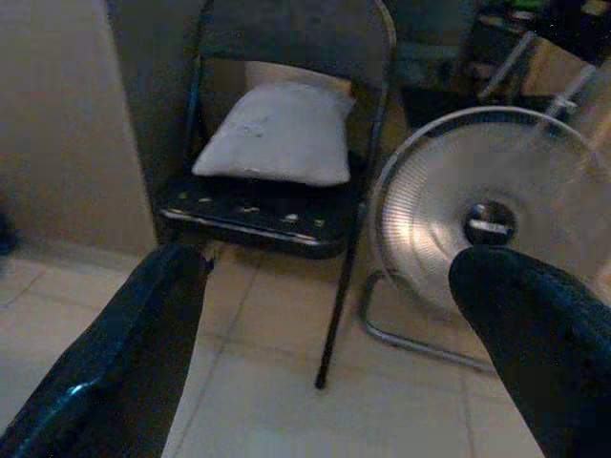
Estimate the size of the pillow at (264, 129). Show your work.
Actual size ≈ 24.2 cm
Endpoints: (220, 126), (345, 137)
Size in pixels = √((345 − 220)² + (137 − 126)²) = 125 px
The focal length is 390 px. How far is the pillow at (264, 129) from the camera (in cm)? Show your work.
Distance from the camera = focal length × actual size / size in pixels = 390 × 24.2 / 125 = 75.5 cm
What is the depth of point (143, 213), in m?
0.88
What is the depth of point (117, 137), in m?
0.77
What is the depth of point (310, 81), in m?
0.85
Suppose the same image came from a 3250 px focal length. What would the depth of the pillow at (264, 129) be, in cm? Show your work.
Distance from the camera = focal length × actual size / size in pixels = 3250 × 24.2 / 125 = 629.2 cm
